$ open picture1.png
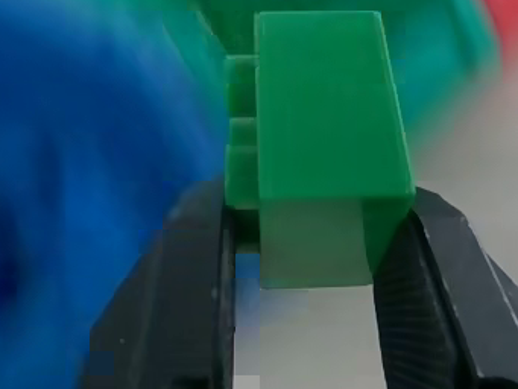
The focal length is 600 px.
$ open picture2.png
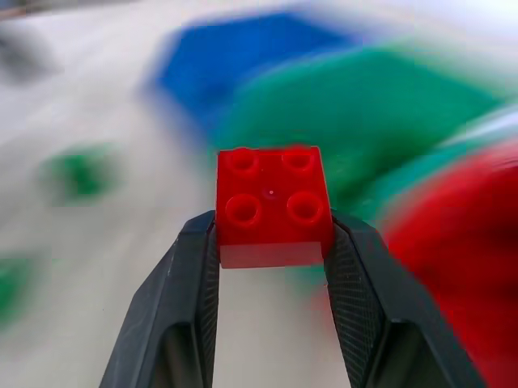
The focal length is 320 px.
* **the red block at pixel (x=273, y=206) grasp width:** 3.1 centimeters
